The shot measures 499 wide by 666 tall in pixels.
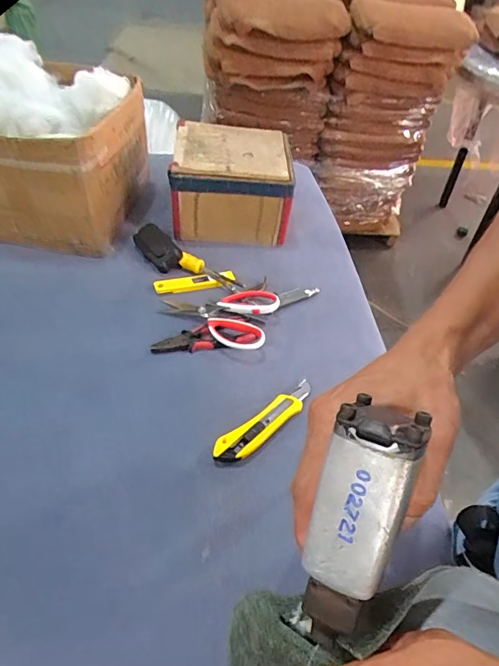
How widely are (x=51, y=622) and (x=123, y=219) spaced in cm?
63.7

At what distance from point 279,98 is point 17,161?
129.0 centimetres

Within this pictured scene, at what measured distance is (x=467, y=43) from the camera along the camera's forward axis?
1.667 m

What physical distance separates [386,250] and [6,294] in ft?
6.159

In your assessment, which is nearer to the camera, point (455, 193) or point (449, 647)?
point (449, 647)

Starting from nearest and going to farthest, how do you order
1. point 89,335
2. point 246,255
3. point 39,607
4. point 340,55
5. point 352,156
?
point 39,607, point 89,335, point 246,255, point 340,55, point 352,156

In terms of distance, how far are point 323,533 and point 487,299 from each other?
0.189 meters

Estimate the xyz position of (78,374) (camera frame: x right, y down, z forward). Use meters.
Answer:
(-0.239, 0.060, 0.633)

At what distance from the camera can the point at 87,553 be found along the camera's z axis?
0.439m

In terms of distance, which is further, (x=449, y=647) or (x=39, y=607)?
(x=39, y=607)

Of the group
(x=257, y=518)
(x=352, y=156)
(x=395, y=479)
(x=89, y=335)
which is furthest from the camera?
(x=352, y=156)

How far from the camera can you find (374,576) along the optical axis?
0.206 metres

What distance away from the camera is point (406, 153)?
1939 millimetres

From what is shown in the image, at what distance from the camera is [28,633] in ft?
1.267

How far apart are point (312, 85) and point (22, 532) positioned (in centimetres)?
168.8

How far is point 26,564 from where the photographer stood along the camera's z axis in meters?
0.420

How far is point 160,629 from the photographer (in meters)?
0.408

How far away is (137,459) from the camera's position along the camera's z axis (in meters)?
0.537

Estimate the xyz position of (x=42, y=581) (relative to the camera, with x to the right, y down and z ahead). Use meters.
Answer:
(-0.197, 0.237, 0.413)

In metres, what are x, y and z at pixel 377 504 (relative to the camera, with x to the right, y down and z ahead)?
(0.059, 0.080, 0.203)

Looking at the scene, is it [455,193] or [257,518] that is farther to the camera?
[455,193]

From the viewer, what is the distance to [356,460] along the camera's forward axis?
206 millimetres

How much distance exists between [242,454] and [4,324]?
16.81 inches
